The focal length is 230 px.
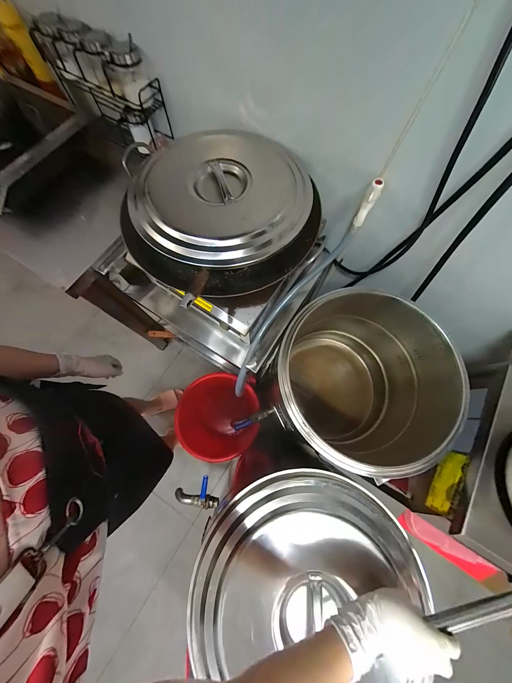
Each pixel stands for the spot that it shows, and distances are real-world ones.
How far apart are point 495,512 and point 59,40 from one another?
1.55m

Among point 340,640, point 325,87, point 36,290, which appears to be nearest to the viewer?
point 340,640

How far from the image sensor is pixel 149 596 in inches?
41.69

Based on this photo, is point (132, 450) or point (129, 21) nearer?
point (129, 21)

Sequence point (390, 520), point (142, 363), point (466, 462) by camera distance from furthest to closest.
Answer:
point (142, 363) > point (466, 462) > point (390, 520)

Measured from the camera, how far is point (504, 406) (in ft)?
2.12

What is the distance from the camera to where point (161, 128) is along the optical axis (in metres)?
0.75

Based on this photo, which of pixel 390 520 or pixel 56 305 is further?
pixel 56 305

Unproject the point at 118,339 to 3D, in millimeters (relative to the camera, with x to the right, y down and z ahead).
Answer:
(-827, -14, 1362)

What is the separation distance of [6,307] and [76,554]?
6.496ft

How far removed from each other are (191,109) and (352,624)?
4.696 ft

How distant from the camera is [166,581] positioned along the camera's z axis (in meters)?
1.09

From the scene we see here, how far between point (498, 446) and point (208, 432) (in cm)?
114.8

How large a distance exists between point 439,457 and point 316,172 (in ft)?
2.36

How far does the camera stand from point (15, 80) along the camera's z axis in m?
0.75

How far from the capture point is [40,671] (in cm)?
14.0

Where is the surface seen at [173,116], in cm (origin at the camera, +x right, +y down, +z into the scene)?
(-33.8, -91.8, 92.0)

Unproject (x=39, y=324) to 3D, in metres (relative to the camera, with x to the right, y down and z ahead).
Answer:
(-1.450, -0.113, 1.510)

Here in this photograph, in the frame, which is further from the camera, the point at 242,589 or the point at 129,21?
the point at 129,21

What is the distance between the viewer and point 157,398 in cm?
123.0

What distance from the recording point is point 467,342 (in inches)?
27.28

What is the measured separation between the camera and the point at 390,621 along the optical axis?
30.6 centimetres

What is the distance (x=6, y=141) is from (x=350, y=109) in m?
0.94
